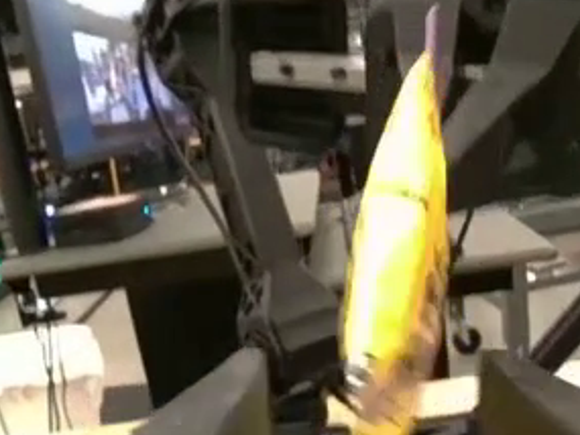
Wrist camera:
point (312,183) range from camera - 49.8 inches
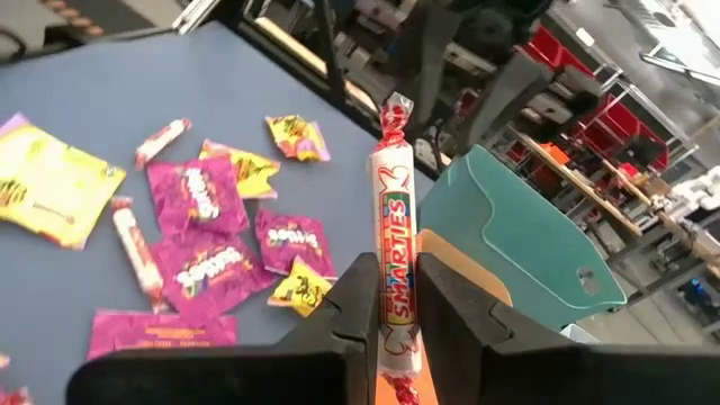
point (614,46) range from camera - 157.1 inches
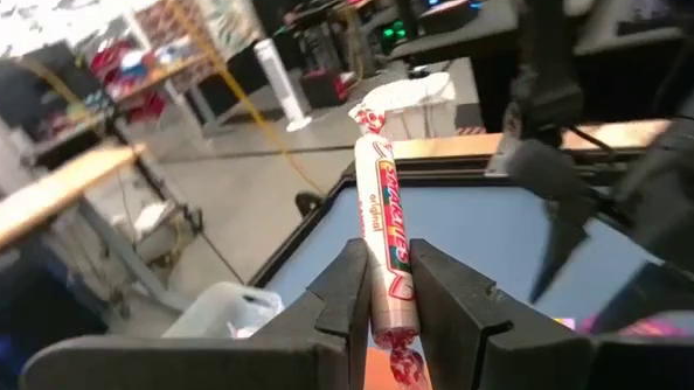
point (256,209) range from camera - 115.3 inches
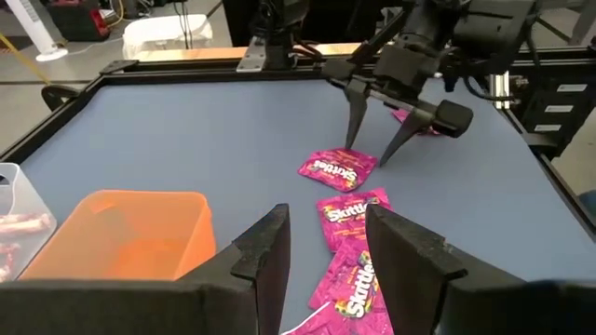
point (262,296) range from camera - 2.5 inches
